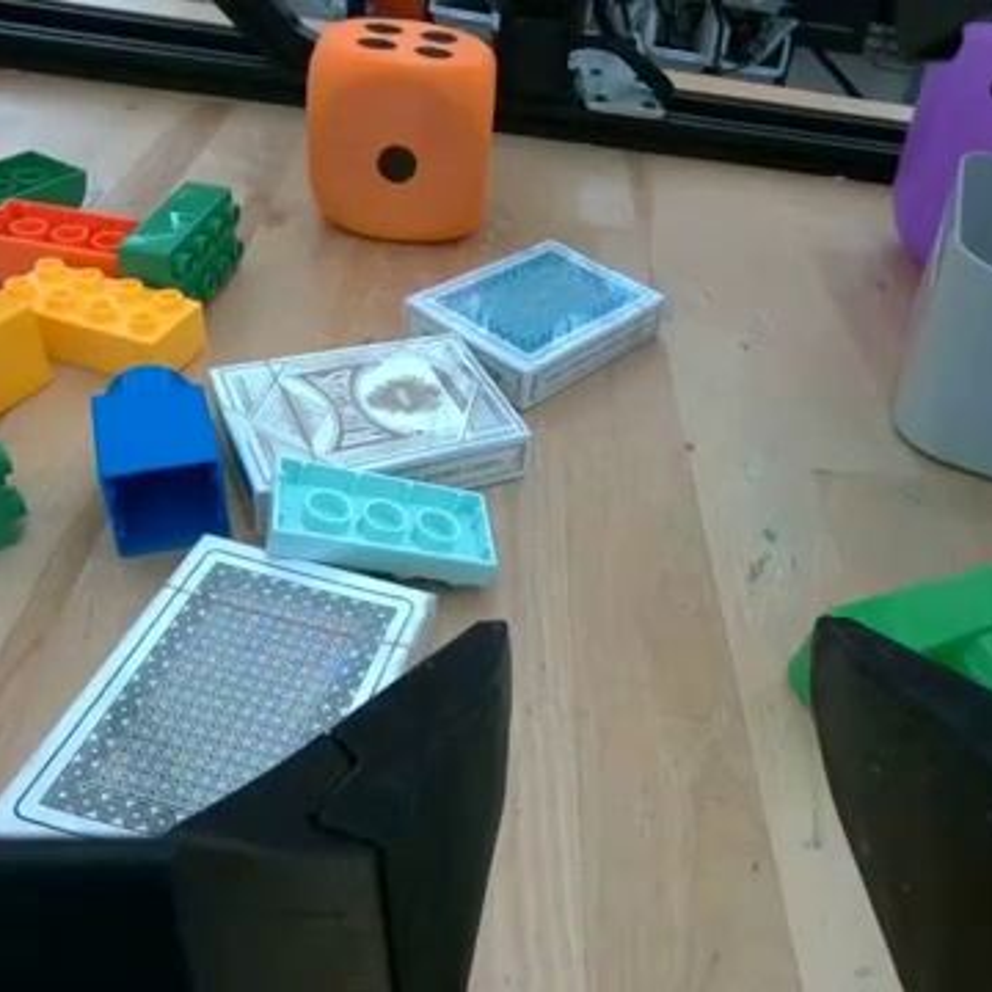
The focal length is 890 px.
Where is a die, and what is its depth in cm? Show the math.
Location: (398, 106)
Edge pixels: (311, 124), (492, 137)
Size in the image = √((492 − 311)² + (137 − 124)²) = 181 px
True size ≈ 7.9 cm
Depth = focal length × true size / size in the image = 890 × 7.9 / 181 = 38.8 cm
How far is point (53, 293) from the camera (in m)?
0.31
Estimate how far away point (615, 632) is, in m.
0.26
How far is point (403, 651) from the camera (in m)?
0.22
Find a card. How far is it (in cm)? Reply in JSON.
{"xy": [265, 646], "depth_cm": 21.9}
